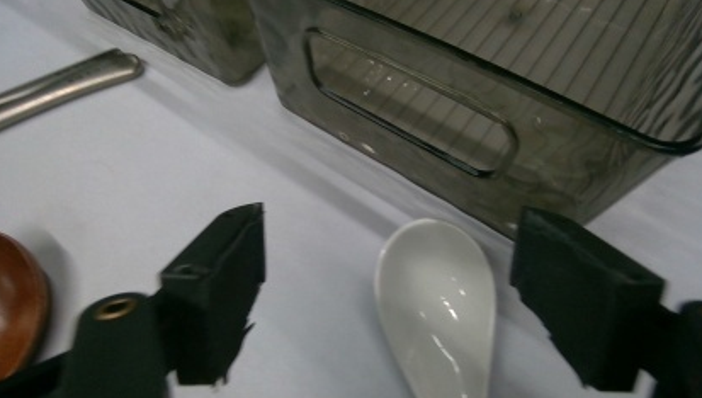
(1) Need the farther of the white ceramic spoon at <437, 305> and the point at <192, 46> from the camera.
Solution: The point at <192, 46>, it's more distant.
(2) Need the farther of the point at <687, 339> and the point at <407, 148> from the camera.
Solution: The point at <407, 148>, it's more distant.
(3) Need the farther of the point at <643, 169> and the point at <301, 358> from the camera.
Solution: The point at <301, 358>, it's more distant.
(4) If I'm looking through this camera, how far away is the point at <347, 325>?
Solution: 5.6 inches, roughly.
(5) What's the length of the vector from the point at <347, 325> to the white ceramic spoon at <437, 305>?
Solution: Roughly 1.4 inches.
